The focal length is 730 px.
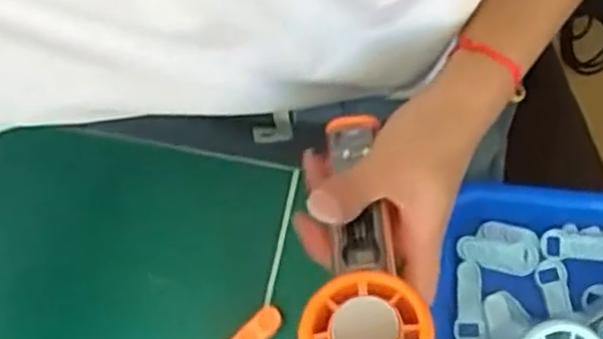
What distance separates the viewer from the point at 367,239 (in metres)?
0.358

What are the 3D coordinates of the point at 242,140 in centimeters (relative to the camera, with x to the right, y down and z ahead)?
(-4.5, -2.3, 58.2)

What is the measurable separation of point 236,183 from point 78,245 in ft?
0.364

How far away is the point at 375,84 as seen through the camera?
0.425 metres

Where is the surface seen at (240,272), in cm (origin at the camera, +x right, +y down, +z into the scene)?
(-4.1, 7.0, 50.7)

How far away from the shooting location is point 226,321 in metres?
0.497

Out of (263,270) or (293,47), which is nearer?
(293,47)

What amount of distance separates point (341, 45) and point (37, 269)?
0.885ft

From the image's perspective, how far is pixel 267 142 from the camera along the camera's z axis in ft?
1.893

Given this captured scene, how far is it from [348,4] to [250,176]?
215 millimetres

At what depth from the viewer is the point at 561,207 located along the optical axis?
441mm

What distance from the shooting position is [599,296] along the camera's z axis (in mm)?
436

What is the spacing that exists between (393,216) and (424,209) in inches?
0.64

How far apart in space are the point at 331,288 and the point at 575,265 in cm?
19.6

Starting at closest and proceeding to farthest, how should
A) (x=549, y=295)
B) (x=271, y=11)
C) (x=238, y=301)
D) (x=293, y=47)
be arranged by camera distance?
(x=271, y=11), (x=293, y=47), (x=549, y=295), (x=238, y=301)

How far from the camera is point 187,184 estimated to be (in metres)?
0.514

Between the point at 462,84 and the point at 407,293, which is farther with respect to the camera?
the point at 462,84

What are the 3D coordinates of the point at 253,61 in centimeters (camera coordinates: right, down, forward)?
(-2.2, -5.0, 34.2)

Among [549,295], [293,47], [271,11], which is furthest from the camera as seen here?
[549,295]

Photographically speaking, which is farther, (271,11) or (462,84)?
(462,84)

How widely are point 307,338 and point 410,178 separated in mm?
94

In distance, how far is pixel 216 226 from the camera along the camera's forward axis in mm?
512

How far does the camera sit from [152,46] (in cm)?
30.1
